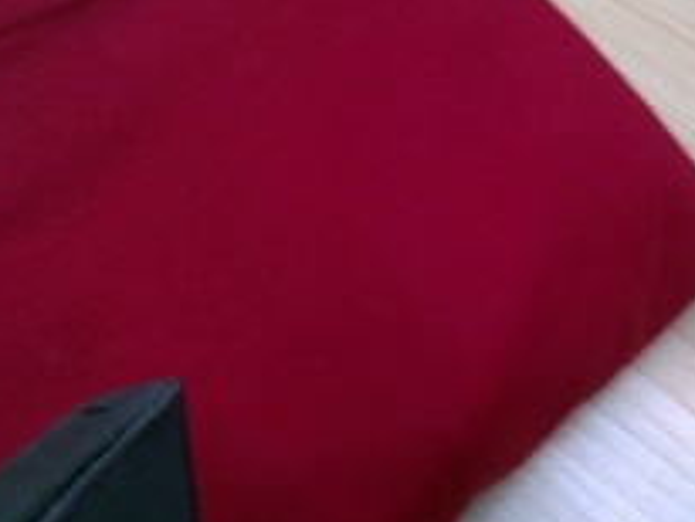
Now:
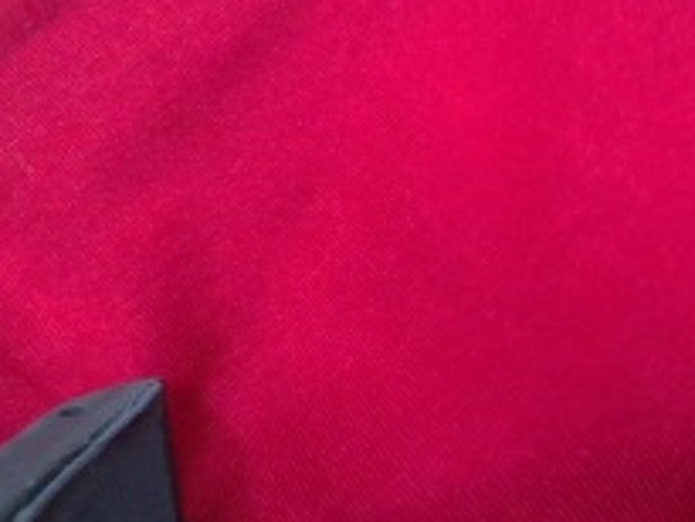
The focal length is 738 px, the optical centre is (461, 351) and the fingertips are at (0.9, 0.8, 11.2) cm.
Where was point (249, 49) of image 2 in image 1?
[127, 132]
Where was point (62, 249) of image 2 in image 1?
out of view
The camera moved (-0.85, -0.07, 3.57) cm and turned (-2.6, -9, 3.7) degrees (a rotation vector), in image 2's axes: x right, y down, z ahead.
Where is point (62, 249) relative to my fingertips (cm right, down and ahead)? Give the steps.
In image 1: out of view, so can't triangulate
Estimated depth ≈ 9.7 cm
Right of the camera = (x - centre x) · depth / focal length = (62 - 461) · 9.7 / 738 = -5.2 cm
Down from the camera = (y - centre y) · depth / focal length = (249 - 351) · 9.7 / 738 = -1.3 cm
Offset = (right, down, depth) - fingertips = (-5.2, -1.3, 9.7) - (0.9, 0.8, 11.2) = (-6.1, -2.1, -1.5) cm
Is that point where the fingertips would close? no
